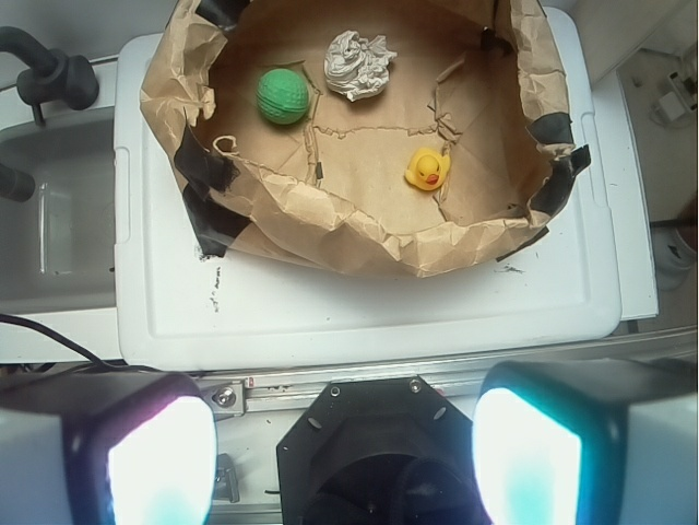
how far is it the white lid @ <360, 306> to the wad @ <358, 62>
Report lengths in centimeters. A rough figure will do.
About 19 cm.

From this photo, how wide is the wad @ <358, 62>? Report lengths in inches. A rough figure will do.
About 2 in.

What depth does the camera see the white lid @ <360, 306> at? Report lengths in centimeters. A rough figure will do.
About 29 cm.

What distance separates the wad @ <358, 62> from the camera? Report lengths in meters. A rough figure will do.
About 0.28 m.

